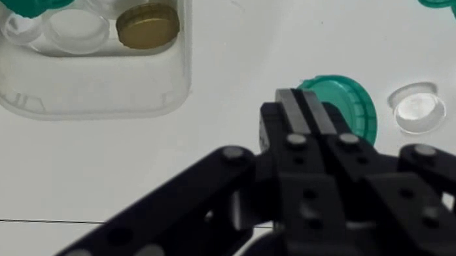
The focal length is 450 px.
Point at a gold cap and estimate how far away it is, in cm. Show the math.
Pixel: (148, 25)
Edges: (118, 33), (178, 19)
Size in the image = sqrt((178 - 118)^2 + (33 - 19)^2) = 62 px
Real size ≈ 3.8 cm
Depth = focal length * real size / size in the image = 450 * 3.8 / 62 = 27.6 cm
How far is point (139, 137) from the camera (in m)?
0.397
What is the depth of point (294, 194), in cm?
9.5
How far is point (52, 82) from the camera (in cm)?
31.3
